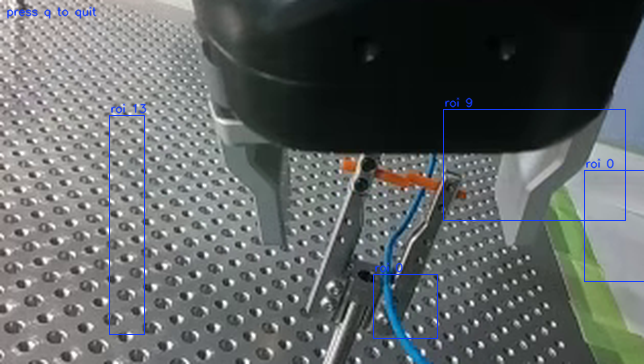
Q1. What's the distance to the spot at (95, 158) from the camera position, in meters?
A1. 0.454 metres, roughly.

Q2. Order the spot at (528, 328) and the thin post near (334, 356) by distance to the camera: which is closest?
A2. That's the thin post near (334, 356).

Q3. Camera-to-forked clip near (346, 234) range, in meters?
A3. Roughly 0.190 metres.

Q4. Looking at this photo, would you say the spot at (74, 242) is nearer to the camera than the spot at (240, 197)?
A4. Yes

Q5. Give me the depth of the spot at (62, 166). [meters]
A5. The spot at (62, 166) sits about 0.433 metres away.

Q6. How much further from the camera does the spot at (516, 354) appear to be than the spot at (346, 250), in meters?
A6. It's 0.189 metres farther away.

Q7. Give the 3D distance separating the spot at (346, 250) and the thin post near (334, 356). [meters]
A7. Roughly 0.047 metres.

